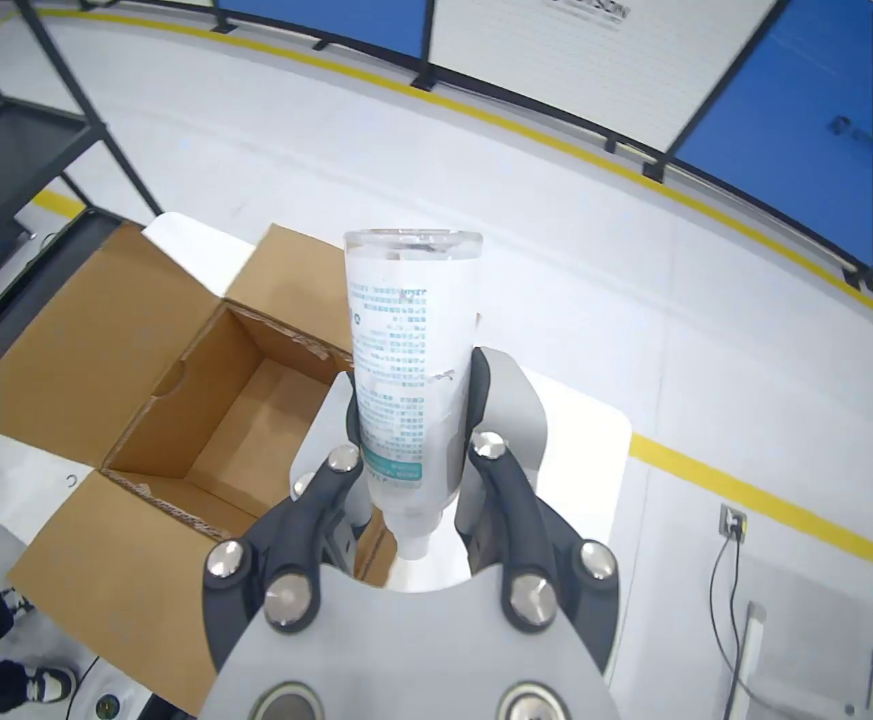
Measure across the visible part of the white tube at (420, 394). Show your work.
True size ≈ 3.5 cm
Opposite edges: (357, 394), (466, 394)
Apparent size = 466 - 357 = 109 px
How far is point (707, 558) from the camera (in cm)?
107.0
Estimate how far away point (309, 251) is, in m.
0.417
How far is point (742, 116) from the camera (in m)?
1.459
